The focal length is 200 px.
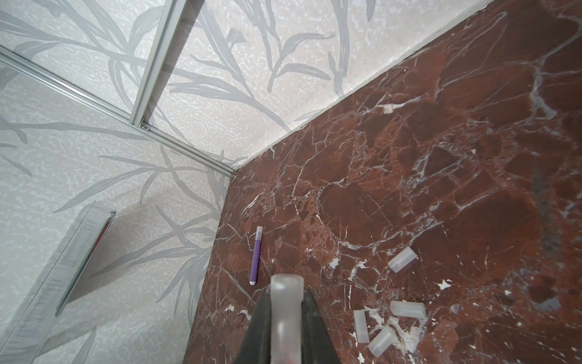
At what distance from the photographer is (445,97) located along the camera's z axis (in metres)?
0.32

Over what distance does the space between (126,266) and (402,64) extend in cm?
89.9

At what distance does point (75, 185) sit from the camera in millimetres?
609

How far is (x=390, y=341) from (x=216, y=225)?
0.74 metres

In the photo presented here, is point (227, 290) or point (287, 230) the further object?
point (227, 290)

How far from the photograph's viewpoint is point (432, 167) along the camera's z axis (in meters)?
0.30

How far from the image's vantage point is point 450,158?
0.29m

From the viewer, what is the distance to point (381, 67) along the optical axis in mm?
473

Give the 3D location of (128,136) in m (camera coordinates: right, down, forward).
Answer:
(-0.557, -0.154, 0.728)

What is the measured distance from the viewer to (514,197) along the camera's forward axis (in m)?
0.23

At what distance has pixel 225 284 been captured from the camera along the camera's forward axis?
23.77 inches

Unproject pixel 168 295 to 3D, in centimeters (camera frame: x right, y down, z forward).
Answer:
(-39.3, 35.4, 69.4)

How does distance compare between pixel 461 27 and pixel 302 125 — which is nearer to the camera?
pixel 461 27

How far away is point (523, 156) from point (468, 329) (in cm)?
19.0

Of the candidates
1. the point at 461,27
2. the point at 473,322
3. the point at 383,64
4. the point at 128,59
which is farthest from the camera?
the point at 128,59

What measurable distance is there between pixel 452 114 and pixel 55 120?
0.99 metres

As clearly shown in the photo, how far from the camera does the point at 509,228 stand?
0.22 m

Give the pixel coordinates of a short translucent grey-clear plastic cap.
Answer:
(286,283)
